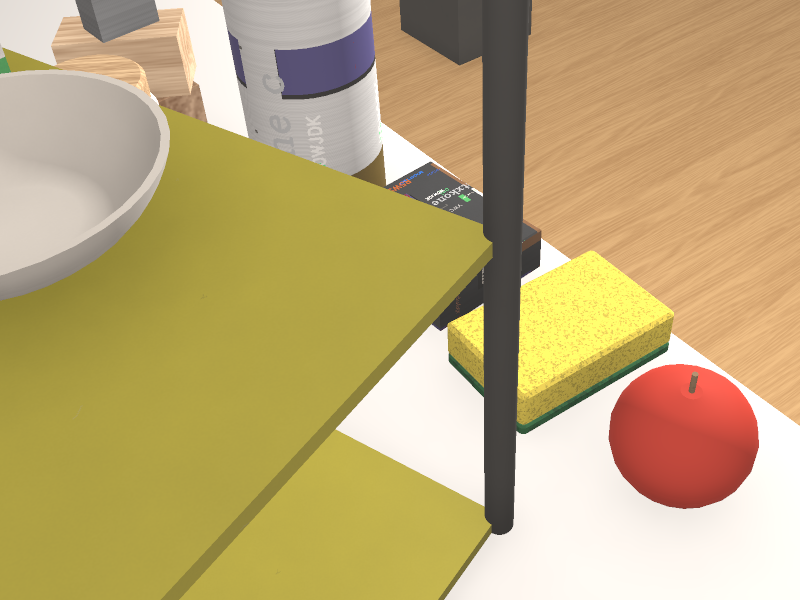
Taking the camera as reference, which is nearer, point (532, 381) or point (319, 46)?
point (532, 381)

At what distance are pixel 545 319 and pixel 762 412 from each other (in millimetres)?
109

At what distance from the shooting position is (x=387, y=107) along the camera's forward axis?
7.652 feet

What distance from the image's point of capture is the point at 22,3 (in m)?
0.824

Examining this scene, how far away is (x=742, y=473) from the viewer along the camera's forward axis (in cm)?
39.4

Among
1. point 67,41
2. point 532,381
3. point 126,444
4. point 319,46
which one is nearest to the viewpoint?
point 126,444

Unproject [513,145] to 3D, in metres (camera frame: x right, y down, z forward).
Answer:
(0.033, -0.045, 0.283)

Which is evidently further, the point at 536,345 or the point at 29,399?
the point at 536,345

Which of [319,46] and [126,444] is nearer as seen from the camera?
[126,444]

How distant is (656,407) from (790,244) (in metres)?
1.632

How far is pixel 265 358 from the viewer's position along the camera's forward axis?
0.278 m

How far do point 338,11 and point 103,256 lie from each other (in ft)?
0.720

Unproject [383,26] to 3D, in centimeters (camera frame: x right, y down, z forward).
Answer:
(-4.4, -73.3, 262.9)

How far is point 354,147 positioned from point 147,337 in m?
0.271

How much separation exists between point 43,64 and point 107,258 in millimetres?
140

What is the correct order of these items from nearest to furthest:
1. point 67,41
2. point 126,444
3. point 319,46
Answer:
1. point 126,444
2. point 319,46
3. point 67,41

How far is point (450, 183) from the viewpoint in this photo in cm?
55.6

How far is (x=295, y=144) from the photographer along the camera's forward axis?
1.723ft

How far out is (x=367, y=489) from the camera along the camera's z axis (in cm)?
43.1

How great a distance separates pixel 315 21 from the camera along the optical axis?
479 mm

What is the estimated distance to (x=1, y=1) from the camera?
82.9 cm

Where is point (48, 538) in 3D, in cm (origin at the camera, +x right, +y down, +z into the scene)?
(-8.5, 5.8, 23.8)

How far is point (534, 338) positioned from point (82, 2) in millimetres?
323
